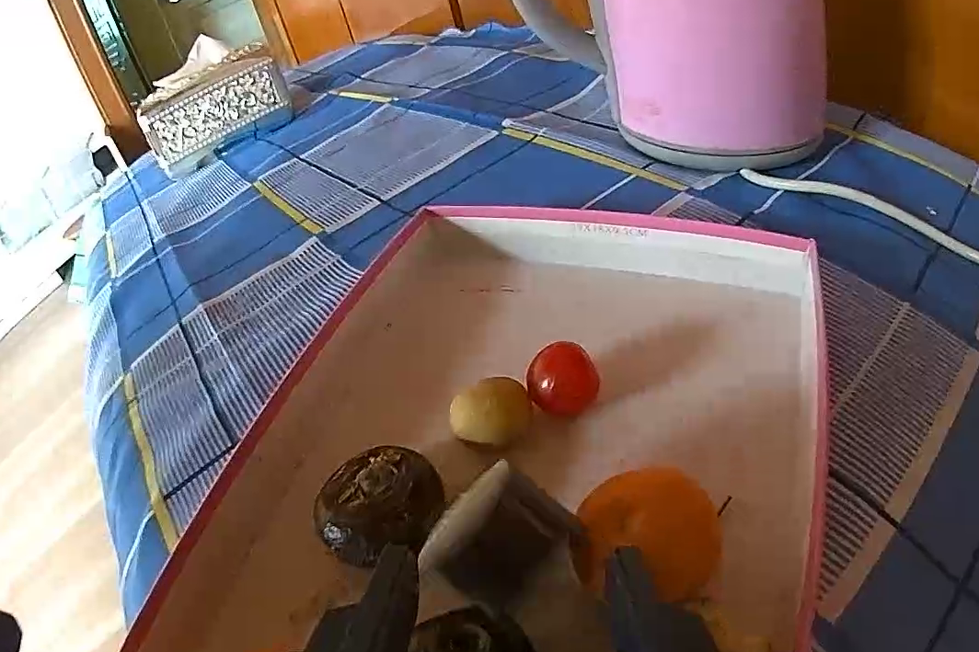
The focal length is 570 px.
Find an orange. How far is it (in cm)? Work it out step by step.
Location: (658, 512)
Opposite edges: (584, 526), (720, 538)
Apparent size = √((720 - 584)² + (538 - 526)²) = 137 px
Physical size ≈ 3.6 cm
Distance from the camera = focal length · physical size / apparent size = 570 · 3.6 / 137 = 15.0 cm
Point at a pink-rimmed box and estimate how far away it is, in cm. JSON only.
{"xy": [698, 321], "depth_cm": 22.7}
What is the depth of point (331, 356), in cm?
23.0
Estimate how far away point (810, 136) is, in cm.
28.3
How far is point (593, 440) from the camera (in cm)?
20.0
